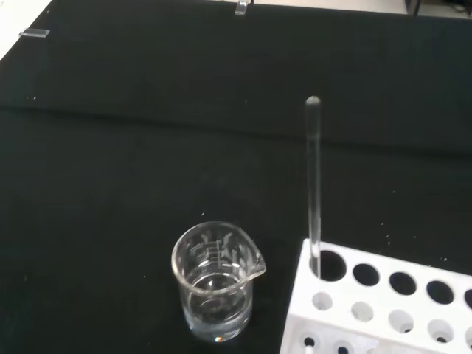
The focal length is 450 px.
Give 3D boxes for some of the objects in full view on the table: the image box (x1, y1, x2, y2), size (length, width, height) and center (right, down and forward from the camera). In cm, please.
1. clear glass beaker: [171, 221, 266, 342], [6.9, 6.7, 10.0], [-1.7, 9.6, 39.9] cm

